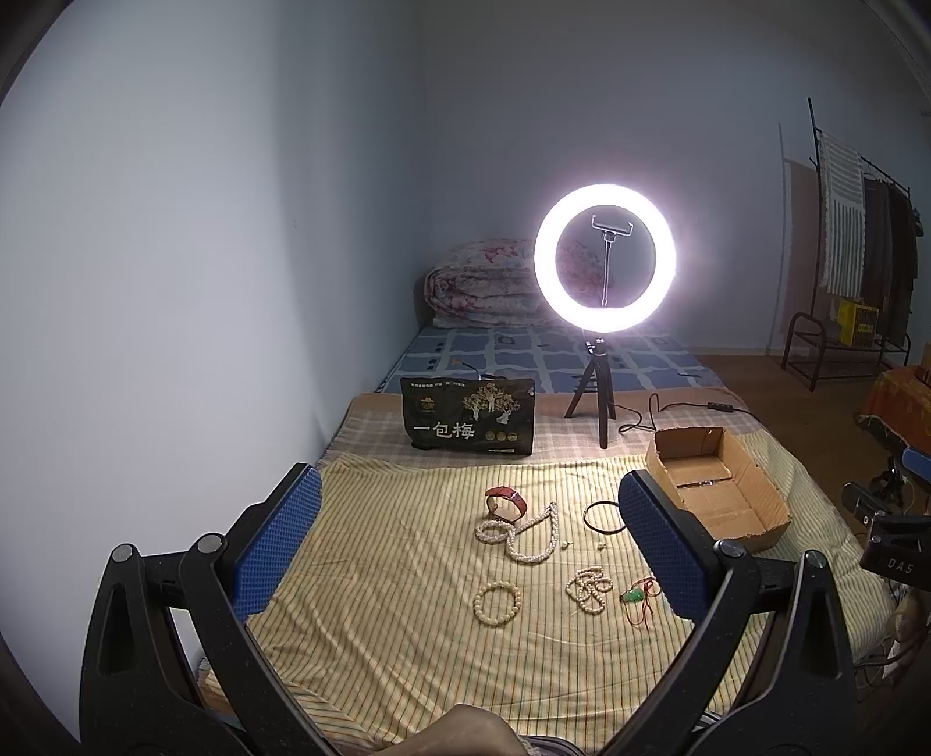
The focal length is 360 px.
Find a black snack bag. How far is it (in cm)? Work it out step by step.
Position in the image: (468, 424)
Opposite edges: (401, 411), (534, 417)
Span in pixels = √((534 − 401)² + (417 − 411)²) = 133 px
True span ≈ 24.3 cm
Distance from the camera = focal length × true span ÷ span in pixels = 360 × 24.3 ÷ 133 = 65.8 cm
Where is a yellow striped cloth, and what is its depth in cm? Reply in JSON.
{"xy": [378, 582], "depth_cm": 39.4}
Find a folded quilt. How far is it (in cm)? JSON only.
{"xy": [483, 282], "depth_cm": 137.2}
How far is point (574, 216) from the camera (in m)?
0.52
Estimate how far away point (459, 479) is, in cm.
58.5
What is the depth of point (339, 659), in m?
0.28
